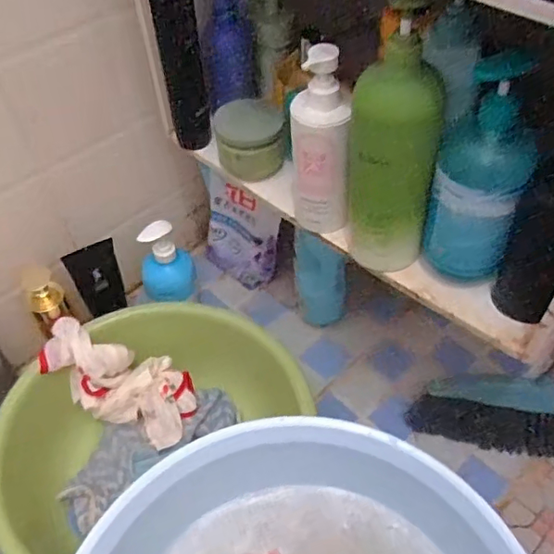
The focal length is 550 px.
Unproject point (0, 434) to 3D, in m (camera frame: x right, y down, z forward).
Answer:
(-0.360, 0.206, 0.701)

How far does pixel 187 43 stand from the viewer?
673 mm

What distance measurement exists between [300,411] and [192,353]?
0.207 metres

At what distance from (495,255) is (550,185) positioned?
8.9cm

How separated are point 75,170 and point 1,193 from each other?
0.353ft

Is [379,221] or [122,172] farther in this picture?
[122,172]

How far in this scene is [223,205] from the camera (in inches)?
38.55

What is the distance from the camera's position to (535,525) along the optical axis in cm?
77.1

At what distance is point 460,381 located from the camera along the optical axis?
0.869 m

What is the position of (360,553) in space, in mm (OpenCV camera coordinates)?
(81, 268, 512)

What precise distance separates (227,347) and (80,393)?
227mm

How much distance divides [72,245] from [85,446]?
313 mm

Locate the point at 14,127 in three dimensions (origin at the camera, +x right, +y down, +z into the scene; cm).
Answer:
(-34.8, -19.6, 74.0)

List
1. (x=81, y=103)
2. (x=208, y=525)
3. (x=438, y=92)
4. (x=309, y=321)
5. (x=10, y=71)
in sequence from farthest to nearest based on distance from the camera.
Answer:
(x=309, y=321) → (x=81, y=103) → (x=10, y=71) → (x=208, y=525) → (x=438, y=92)

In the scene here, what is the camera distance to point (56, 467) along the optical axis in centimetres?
75.2

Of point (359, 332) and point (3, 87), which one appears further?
point (359, 332)

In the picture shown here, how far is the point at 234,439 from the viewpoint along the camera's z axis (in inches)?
19.93

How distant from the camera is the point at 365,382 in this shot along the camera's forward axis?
3.000ft

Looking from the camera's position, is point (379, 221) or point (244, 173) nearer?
point (379, 221)

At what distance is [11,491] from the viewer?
0.682 meters

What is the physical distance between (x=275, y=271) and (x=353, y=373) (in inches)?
8.96

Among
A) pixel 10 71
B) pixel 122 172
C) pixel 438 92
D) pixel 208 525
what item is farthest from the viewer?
pixel 122 172

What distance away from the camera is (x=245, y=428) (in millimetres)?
509
